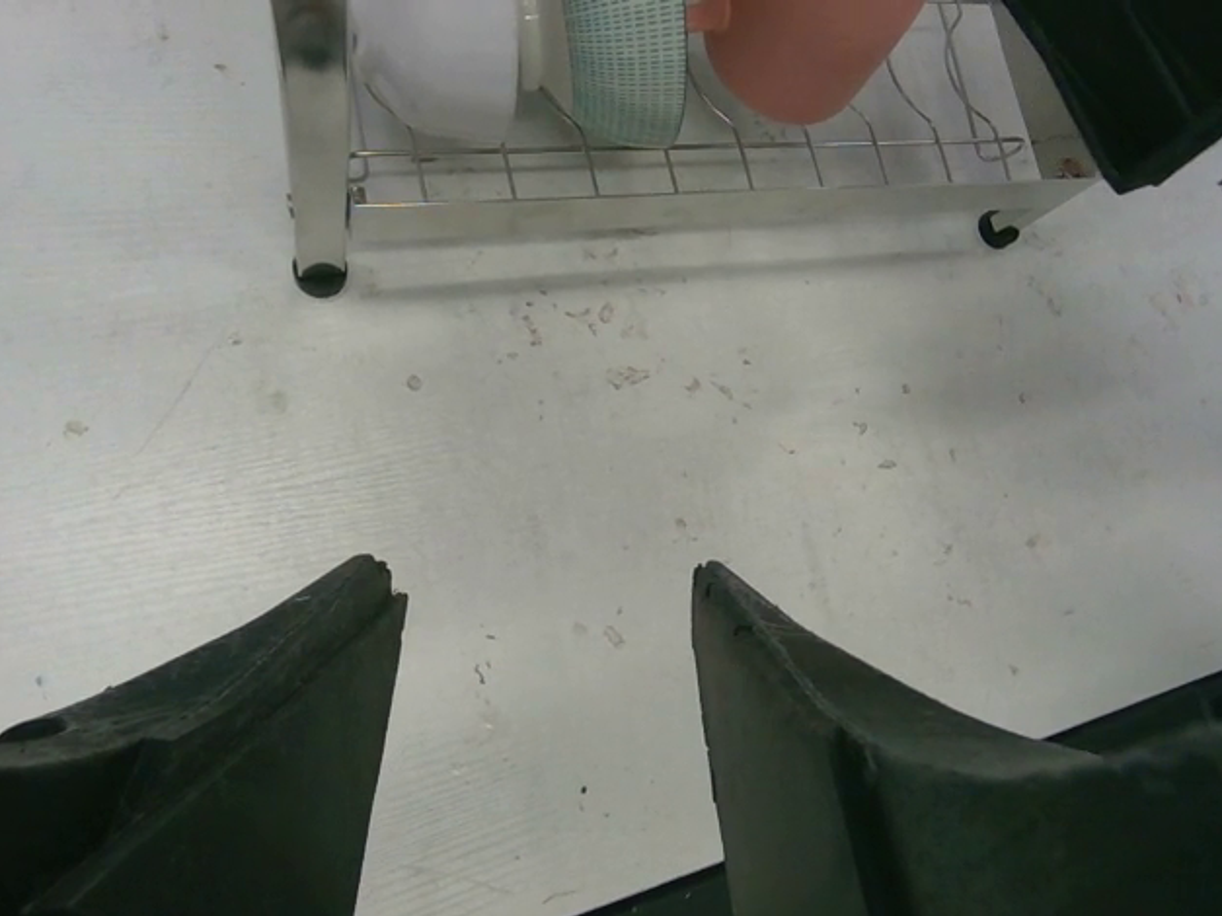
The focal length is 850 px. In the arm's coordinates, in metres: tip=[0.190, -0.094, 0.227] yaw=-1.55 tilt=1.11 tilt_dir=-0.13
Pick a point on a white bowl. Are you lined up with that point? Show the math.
White bowl: at (437, 47)
Going straight down, the gripper lands at: (407, 618)
Offset right in the image ≈ -0.010 m, ignoring height (the point only appears right of the landing spot because of the viewpoint)
Offset up in the image ≈ 0.186 m
Image right, in the arm's axes = (cos(yaw), sin(yaw)) = (cos(-1.55), sin(-1.55)) = (0.021, -1.000)
Image up, in the arm's axes = (-sin(yaw), cos(yaw)) = (1.000, 0.021)
Move = offset right × image right + offset up × image up = -0.010 × (0.021, -1.000) + 0.186 × (1.000, 0.021) = (0.186, 0.014) m
Target = tip + move = (0.190, -0.094) + (0.186, 0.014) = (0.376, -0.080) m
Length of the move = √(0.186² + 0.014²) = 0.187 m
Lined up (within 0.02 m)? 0.187 ≥ 0.02, so no
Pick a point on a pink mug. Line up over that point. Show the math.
Pink mug: at (800, 49)
Going straight down, the gripper lands at: (407, 618)
Offset right in the image ≈ 0.144 m
Offset up in the image ≈ 0.237 m
Image right, in the arm's axes = (cos(yaw), sin(yaw)) = (cos(-1.55), sin(-1.55)) = (0.021, -1.000)
Image up, in the arm's axes = (-sin(yaw), cos(yaw)) = (1.000, 0.021)
Move = offset right × image right + offset up × image up = 0.144 × (0.021, -1.000) + 0.237 × (1.000, 0.021) = (0.240, -0.139) m
Target = tip + move = (0.190, -0.094) + (0.240, -0.139) = (0.430, -0.233) m
Length of the move = √(0.240² + (-0.139)²) = 0.277 m
Lined up to begin with (within 0.02 m)? 0.277 ≥ 0.02, so no
